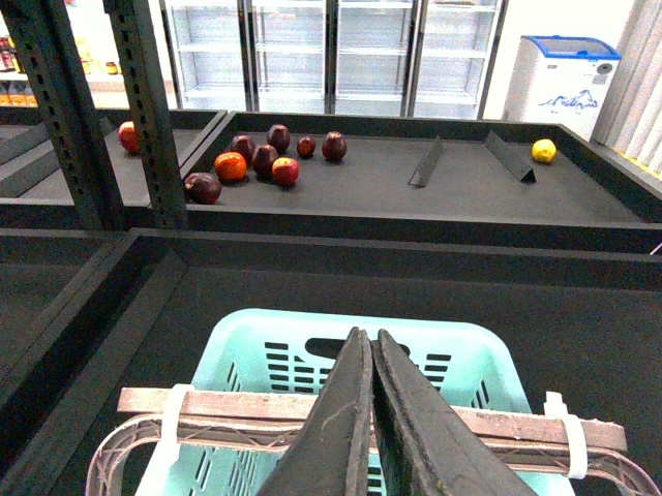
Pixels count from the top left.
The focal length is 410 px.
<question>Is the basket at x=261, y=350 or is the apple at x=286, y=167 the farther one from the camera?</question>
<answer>apple</answer>
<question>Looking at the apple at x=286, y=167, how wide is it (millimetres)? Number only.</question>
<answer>73</answer>
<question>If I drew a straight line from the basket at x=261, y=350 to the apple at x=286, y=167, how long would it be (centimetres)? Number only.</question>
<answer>80.1</answer>
